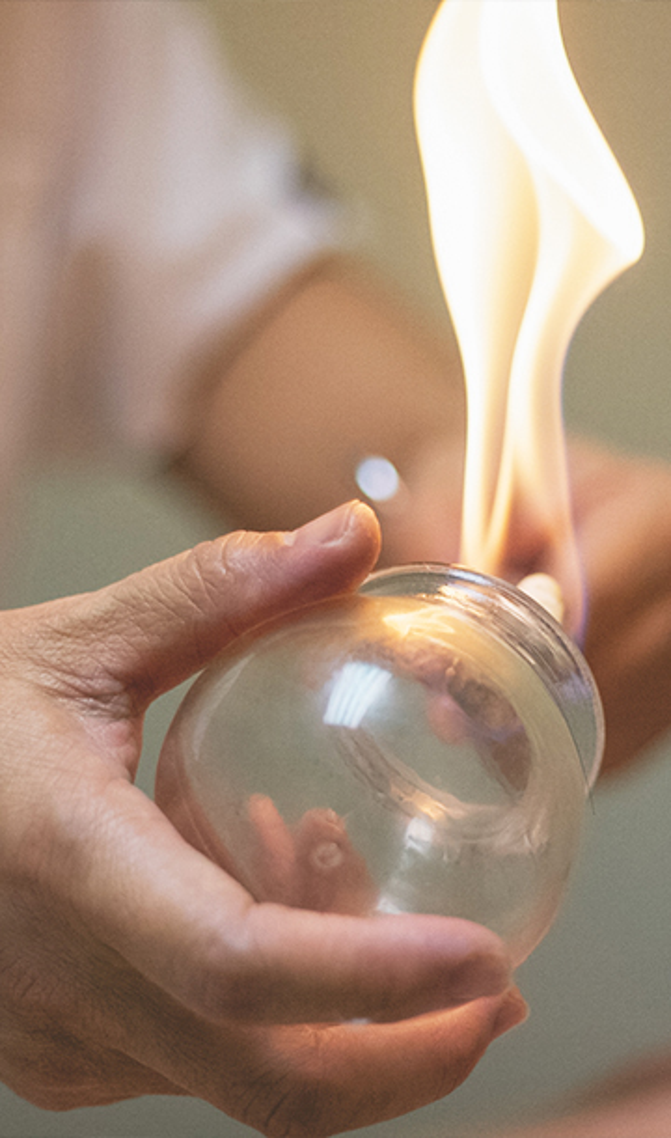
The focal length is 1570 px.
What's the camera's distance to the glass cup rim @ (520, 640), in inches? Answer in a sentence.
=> The glass cup rim @ (520, 640) is at a depth of 10.7 in.
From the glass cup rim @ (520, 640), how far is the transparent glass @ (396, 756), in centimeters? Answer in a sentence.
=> A straight line from the glass cup rim @ (520, 640) to the transparent glass @ (396, 756) would be 3.5 cm long.
